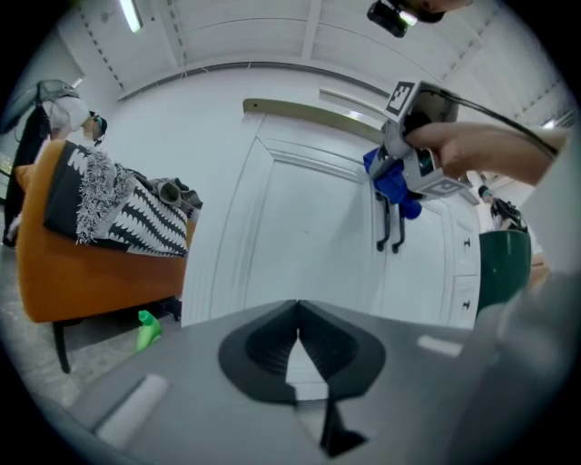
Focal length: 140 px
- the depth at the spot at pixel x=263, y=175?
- 23.0 centimeters.
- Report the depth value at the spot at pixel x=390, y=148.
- 14.0 centimeters.
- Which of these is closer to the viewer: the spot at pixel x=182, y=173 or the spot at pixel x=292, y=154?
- The spot at pixel x=292, y=154.
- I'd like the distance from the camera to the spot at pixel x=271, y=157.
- 24.0 centimeters.
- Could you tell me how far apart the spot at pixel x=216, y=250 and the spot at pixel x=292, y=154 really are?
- 22.1 centimeters.
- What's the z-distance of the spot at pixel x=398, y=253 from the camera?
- 23.3 centimeters.
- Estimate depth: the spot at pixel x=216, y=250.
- 19.5 centimeters.
